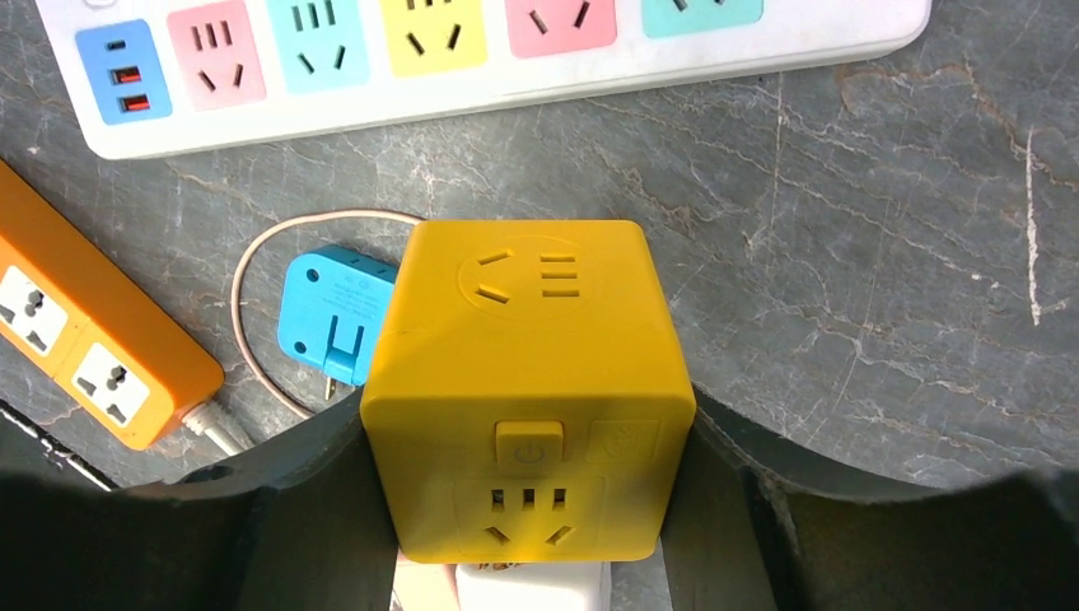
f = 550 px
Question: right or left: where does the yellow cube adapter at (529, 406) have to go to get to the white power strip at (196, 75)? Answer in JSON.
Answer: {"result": "left"}

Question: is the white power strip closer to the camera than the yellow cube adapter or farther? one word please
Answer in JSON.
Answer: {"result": "farther"}

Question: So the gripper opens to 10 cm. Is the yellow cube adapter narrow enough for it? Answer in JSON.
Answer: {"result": true}

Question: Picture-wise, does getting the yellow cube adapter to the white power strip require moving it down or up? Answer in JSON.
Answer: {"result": "up"}

